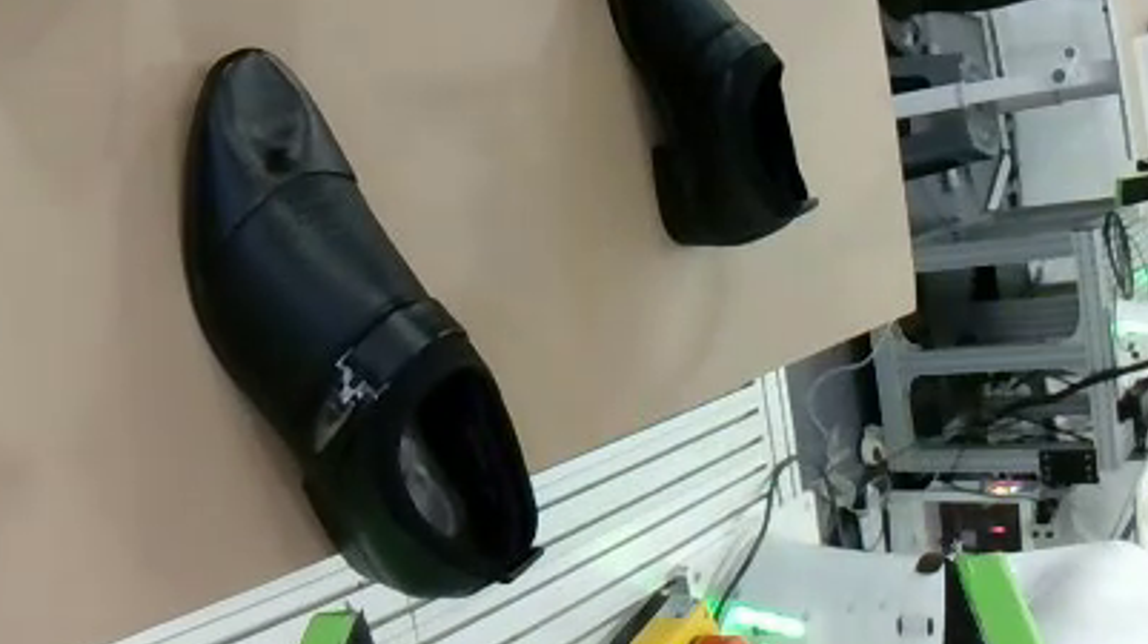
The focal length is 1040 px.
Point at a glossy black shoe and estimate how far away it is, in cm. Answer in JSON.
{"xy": [362, 370], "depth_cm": 42.9}
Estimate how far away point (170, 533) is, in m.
0.43
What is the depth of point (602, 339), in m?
0.67
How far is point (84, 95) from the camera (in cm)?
40.3
